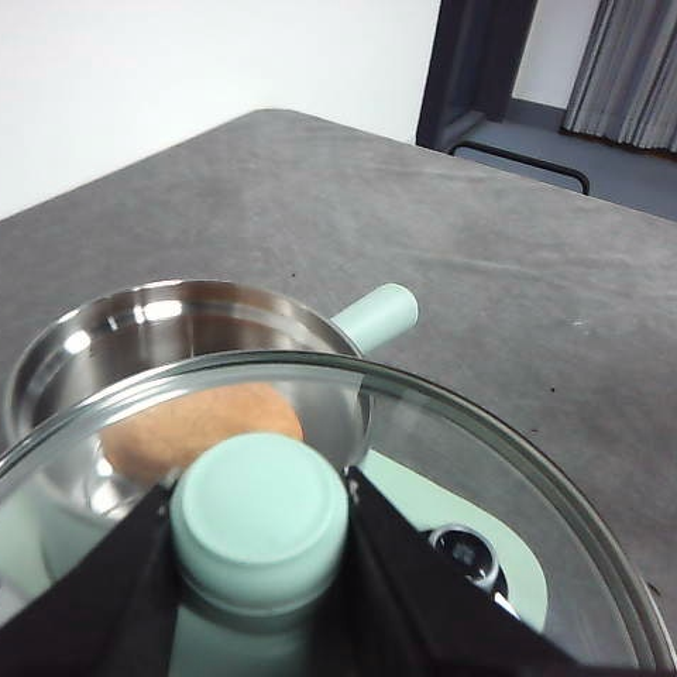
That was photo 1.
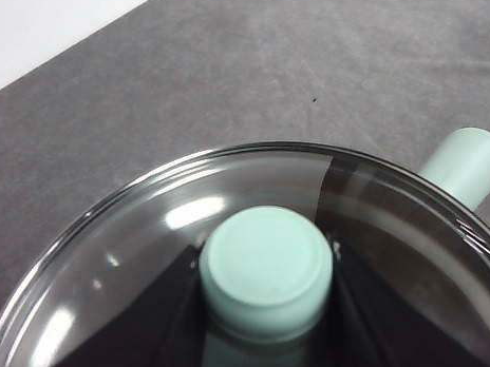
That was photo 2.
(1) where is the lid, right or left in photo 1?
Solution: right
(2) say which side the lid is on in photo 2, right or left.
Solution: right
